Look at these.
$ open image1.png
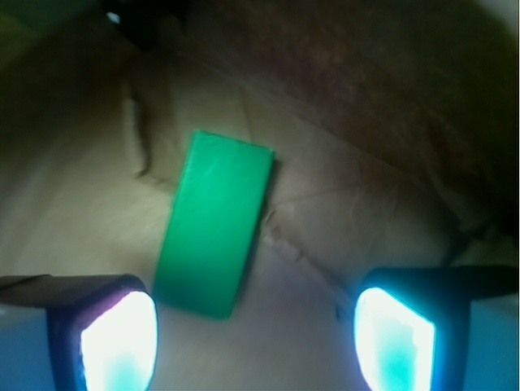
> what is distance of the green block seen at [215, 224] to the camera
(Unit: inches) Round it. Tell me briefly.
Roughly 4 in from the viewpoint.
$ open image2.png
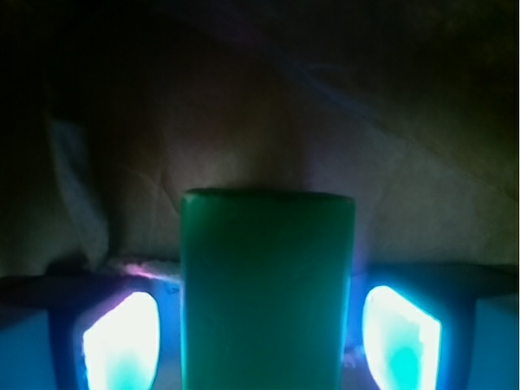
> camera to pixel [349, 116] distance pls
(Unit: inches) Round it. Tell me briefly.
Approximately 3 in.
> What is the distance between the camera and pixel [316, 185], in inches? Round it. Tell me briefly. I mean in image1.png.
It's 4 in away.
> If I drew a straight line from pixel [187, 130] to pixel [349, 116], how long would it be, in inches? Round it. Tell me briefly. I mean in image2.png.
Around 2 in.
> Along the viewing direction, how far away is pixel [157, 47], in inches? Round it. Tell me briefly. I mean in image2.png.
3 in or so.
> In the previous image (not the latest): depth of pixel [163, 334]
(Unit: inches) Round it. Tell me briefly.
Looks like 4 in.
